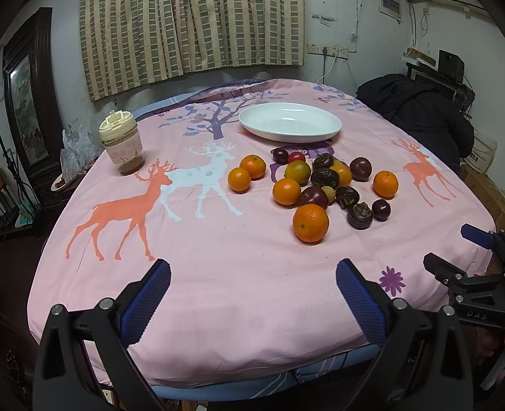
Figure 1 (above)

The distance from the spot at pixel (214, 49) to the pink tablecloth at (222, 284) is 119.2 centimeters.
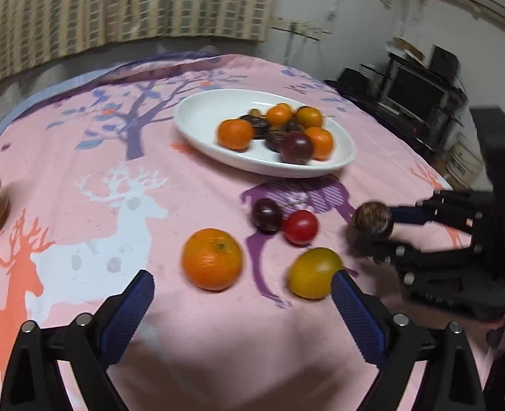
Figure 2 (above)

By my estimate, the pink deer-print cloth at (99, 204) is 17.5 centimeters from the camera.
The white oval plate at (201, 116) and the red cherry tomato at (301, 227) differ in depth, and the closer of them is the red cherry tomato.
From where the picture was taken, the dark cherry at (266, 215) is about 18.0 centimeters away.
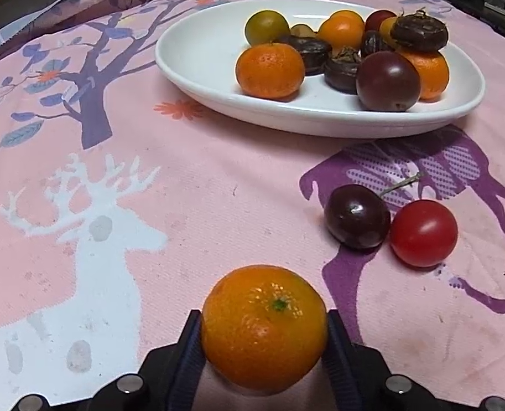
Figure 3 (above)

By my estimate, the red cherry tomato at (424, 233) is 12.3 centimeters from the camera.
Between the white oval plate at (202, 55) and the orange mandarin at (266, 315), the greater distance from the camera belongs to the white oval plate.
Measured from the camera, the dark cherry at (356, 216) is 13.1 centimeters away.
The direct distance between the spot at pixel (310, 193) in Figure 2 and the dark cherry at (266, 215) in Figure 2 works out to 8.4 centimeters.
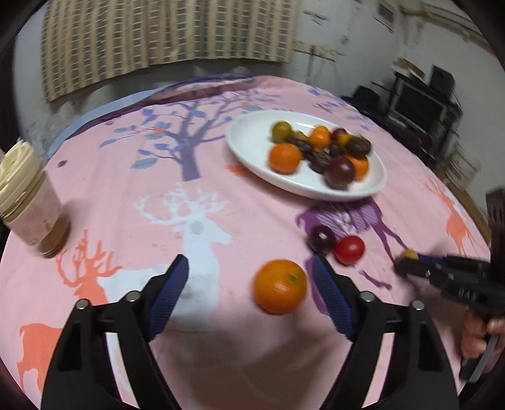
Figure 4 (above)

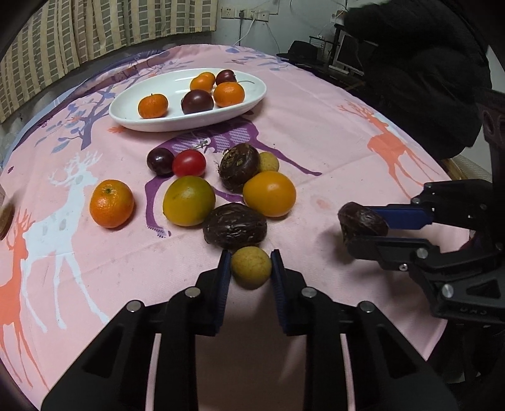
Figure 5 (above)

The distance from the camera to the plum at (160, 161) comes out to 16.2 centimeters.
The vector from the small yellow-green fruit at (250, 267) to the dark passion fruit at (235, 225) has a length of 2.7 centimeters.
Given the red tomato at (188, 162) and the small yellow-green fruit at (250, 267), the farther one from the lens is the red tomato.
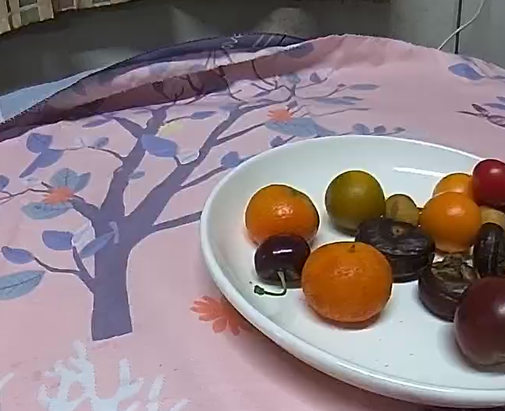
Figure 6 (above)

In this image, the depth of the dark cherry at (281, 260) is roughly 24.1 centimeters.
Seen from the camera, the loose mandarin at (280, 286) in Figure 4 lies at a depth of 12.3 centimeters.
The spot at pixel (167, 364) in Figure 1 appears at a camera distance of 12.7 centimeters.
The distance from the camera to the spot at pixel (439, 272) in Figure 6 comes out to 22.8 centimeters.
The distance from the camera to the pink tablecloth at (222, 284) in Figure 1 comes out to 18.8 centimeters.
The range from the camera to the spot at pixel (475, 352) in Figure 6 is 18.7 centimeters.
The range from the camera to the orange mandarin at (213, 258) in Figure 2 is 13.4 centimeters.
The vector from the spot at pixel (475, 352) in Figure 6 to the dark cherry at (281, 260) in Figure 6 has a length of 10.5 centimeters.
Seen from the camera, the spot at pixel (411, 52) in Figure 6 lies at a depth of 65.2 centimeters.
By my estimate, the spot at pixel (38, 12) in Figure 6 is 79.5 centimeters from the camera.
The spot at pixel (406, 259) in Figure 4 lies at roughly 14.6 centimeters from the camera.
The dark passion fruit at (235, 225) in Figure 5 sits 11.5 centimeters from the camera.
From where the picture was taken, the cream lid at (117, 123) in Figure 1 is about 29.6 centimeters away.
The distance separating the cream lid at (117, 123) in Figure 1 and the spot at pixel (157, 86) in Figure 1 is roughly 102.4 centimeters.
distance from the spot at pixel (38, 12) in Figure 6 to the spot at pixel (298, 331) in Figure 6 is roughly 84.3 centimeters
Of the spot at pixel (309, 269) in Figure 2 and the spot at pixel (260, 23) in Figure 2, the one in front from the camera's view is the spot at pixel (309, 269) in Figure 2.
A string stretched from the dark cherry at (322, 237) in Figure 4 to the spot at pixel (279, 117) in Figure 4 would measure 27.2 centimeters.
